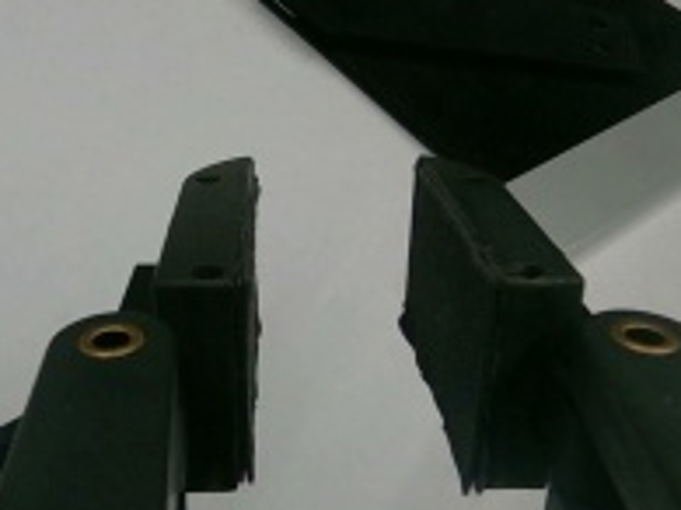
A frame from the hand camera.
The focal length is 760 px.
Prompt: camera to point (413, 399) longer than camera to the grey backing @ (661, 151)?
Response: no

